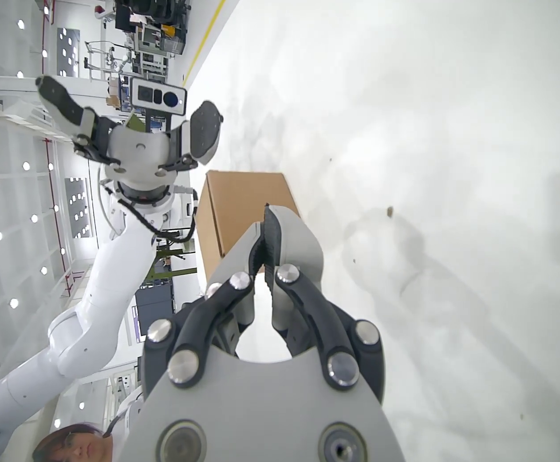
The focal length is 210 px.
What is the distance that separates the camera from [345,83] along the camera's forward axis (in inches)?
5.40

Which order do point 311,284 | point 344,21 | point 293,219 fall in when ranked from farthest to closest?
point 344,21, point 293,219, point 311,284

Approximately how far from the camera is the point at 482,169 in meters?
0.085

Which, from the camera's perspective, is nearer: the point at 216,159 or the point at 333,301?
the point at 333,301

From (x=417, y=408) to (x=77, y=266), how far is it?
747.5 cm

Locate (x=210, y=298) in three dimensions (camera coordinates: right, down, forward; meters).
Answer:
(-0.026, 0.025, 0.077)

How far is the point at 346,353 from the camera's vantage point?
61 mm

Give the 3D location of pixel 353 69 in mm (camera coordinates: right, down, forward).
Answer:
(48, -105, 130)

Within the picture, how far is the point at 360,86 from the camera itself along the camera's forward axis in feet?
0.419

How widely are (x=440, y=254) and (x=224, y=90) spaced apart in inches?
14.60

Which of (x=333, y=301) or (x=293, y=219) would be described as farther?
(x=333, y=301)

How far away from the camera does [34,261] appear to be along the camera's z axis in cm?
437.9

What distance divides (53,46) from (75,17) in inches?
29.93

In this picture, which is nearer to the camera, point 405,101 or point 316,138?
point 405,101

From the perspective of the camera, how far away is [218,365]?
0.058 m

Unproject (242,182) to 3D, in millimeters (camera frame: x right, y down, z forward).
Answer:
(-36, -44, 190)

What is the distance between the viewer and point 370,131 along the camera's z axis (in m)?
0.127

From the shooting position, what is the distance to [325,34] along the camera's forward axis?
144 millimetres

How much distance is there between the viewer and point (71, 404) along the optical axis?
363.8cm

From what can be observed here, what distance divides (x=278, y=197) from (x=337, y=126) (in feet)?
0.261

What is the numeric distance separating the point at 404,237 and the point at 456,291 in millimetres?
35

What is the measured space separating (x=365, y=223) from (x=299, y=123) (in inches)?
4.25

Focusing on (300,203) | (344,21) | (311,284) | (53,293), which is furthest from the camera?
(53,293)
